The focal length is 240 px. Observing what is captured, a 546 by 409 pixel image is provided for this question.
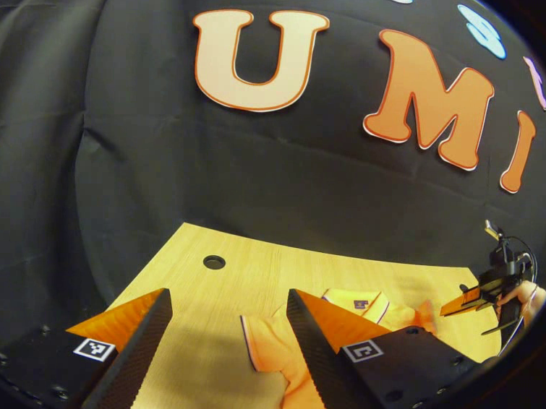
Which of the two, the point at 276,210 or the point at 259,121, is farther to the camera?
the point at 276,210

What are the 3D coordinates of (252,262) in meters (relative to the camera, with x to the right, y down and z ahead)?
(-0.047, 0.167, 0.567)

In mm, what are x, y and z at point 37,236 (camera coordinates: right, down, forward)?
(-577, 105, 347)

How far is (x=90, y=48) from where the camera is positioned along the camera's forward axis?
1.016 feet

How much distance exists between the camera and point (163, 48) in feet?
1.368

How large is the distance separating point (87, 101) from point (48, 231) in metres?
0.410

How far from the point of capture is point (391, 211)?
59.7 centimetres

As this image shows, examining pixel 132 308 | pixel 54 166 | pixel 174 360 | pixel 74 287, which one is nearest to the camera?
pixel 132 308

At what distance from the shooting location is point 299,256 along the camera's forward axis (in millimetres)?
631

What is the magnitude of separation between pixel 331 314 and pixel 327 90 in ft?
1.658

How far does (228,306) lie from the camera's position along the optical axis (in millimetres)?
416

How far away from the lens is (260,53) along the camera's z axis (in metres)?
0.433

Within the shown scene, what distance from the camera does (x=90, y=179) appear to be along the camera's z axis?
0.477 meters

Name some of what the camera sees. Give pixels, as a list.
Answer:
- shirt (302, 392)

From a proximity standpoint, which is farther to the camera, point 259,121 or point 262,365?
point 259,121

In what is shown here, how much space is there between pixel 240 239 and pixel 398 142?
0.513 metres

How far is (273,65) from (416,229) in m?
0.645

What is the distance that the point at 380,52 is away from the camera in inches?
14.76
